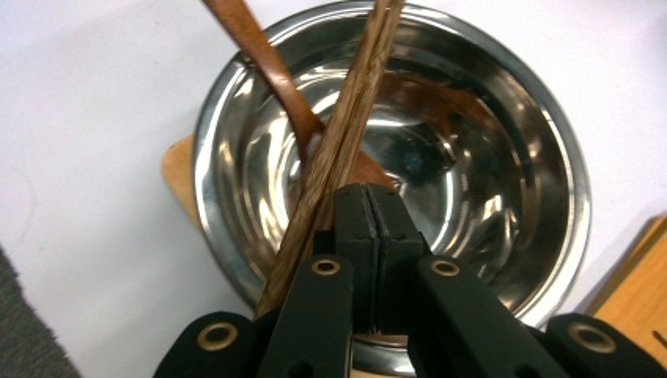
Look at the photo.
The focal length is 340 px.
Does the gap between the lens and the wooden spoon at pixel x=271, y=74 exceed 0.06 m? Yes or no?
Yes
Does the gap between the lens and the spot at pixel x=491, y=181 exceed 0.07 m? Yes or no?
Yes
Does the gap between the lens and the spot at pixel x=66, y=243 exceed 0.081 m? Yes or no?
Yes
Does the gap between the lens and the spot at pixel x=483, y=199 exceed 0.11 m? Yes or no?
Yes
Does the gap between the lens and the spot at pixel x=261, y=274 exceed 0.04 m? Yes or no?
Yes
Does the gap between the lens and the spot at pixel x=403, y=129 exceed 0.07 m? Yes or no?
Yes
